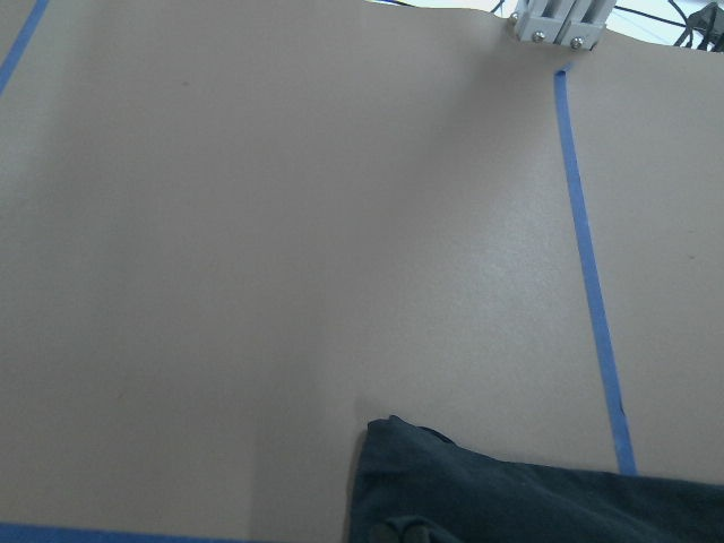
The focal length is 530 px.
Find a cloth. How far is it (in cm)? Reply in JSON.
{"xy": [423, 489], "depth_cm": 25.8}
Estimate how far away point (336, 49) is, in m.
0.405
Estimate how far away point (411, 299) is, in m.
0.311
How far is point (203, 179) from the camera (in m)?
0.336
